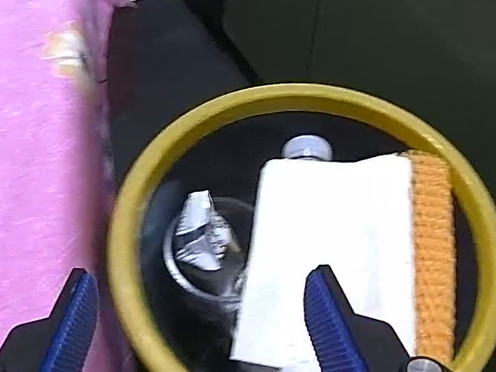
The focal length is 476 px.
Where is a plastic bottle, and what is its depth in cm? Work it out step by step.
Pixel: (307, 148)
Endpoints: (283, 146), (332, 148)
Apparent size = √((332 - 283)² + (148 - 146)²) = 49 px
True size ≈ 3.3 cm
Depth = focal length · true size / apparent size = 476 · 3.3 / 49 = 32.1 cm
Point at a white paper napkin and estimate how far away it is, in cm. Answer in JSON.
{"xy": [323, 251], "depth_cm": 24.1}
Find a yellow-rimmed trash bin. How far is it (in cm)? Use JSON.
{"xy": [307, 101], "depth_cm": 31.5}
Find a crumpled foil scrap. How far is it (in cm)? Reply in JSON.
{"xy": [207, 228], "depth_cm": 30.3}
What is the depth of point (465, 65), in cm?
50.9
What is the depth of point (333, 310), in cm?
9.9
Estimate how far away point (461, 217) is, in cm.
27.0
